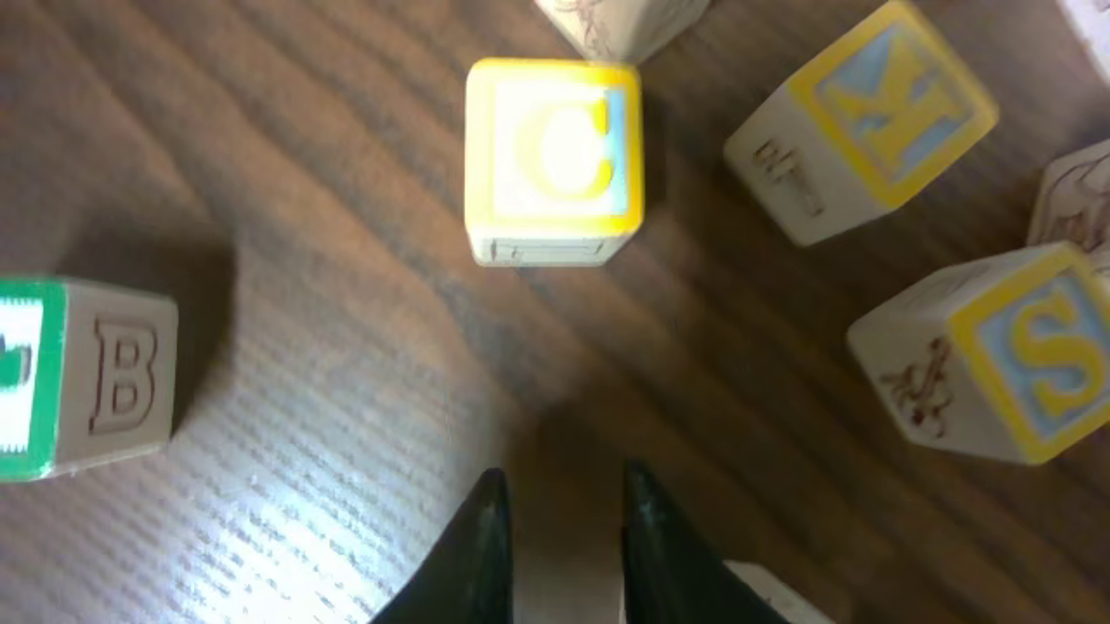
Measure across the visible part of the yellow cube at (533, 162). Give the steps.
Real size ~ 3.0 cm
Edge pixels: (465, 162), (642, 162)
Size in pixels = 642 - 465 = 177 px
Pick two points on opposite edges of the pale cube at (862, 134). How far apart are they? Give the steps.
Real size ~ 3.0 cm
Edge pixels: (805, 66), (914, 195)
Size in pixels = sqrt((914 - 805)**2 + (195 - 66)**2) = 169 px
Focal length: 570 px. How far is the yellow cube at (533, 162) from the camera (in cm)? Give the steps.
Depth = focal length * real size / size in pixels = 570 * 3.0 / 177 = 9.7 cm
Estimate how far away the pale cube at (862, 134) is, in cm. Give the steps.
Depth = focal length * real size / size in pixels = 570 * 3.0 / 169 = 10.1 cm
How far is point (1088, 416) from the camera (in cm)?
9.6
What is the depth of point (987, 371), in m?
0.096
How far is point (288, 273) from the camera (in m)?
0.118
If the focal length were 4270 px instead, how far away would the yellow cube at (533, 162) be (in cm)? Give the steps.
Depth = focal length * real size / size in pixels = 4270 * 3.0 / 177 = 72.4 cm
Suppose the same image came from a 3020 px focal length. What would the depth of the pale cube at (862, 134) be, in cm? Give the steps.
Depth = focal length * real size / size in pixels = 3020 * 3.0 / 169 = 53.6 cm
